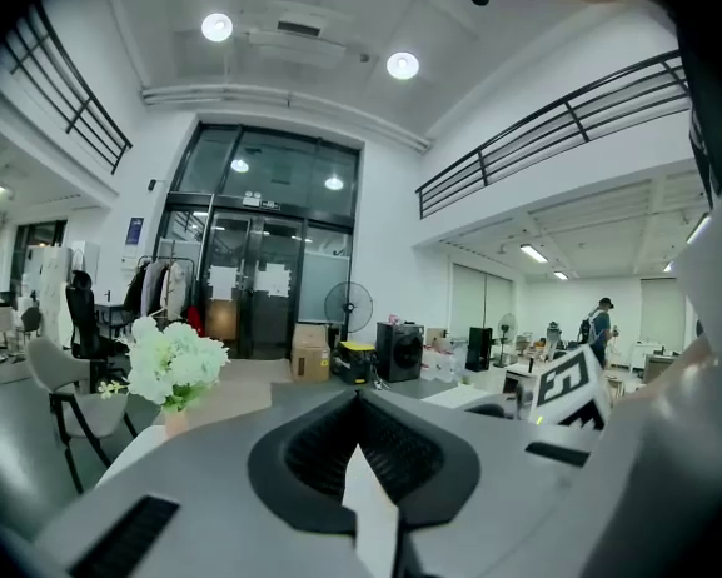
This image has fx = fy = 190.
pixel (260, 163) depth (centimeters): 339.3
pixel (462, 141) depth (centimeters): 322.5
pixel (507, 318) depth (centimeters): 500.0
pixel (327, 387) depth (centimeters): 248.7
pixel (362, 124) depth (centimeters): 369.2
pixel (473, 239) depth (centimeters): 406.6
